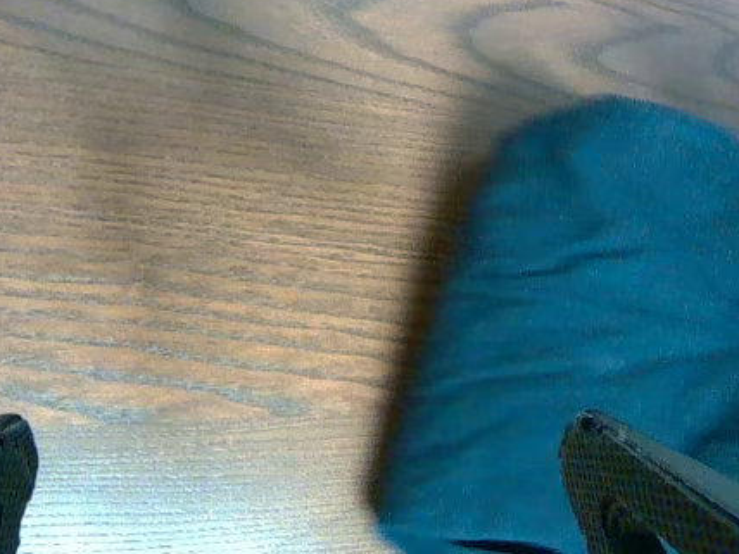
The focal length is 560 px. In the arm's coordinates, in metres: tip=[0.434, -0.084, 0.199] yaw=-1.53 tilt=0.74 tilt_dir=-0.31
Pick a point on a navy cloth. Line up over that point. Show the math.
Navy cloth: pixel (639, 235)
Spot straight below the gripper: (178, 396)
Offset right in the picture ≈ 0.241 m
Offset up in the picture ≈ 0.088 m
Picture right, in the arm's axes = (cos(yaw), sin(yaw)) = (cos(-1.53), sin(-1.53)) = (0.041, -0.999)
Picture up, in the arm's axes = (-sin(yaw), cos(yaw)) = (0.999, 0.041)
Move = offset right × picture right + offset up × picture up = 0.241 × (0.041, -0.999) + 0.088 × (0.999, 0.041) = (0.098, -0.237) m
New position = tip + move = (0.434, -0.084) + (0.098, -0.237) = (0.532, -0.321) m
Length of the move = √(0.098² + (-0.237)²) = 0.256 m
Lined up before the move (within 0.02 m)? 0.256 ≥ 0.02, so no
